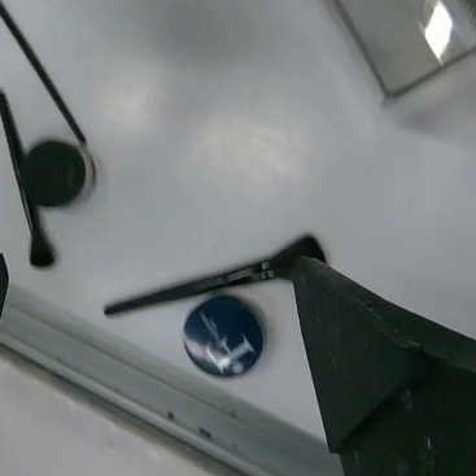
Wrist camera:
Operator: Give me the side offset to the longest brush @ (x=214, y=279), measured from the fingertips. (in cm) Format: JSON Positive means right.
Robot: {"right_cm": 4.3}
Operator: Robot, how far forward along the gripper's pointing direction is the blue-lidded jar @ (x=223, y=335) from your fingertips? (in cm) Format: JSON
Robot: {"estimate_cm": 9.4}
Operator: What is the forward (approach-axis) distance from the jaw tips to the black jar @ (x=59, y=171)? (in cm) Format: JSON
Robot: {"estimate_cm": 22.1}
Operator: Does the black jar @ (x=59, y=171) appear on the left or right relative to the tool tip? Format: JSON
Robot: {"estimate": "left"}
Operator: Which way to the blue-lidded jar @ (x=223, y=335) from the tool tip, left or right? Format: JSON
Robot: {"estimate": "right"}
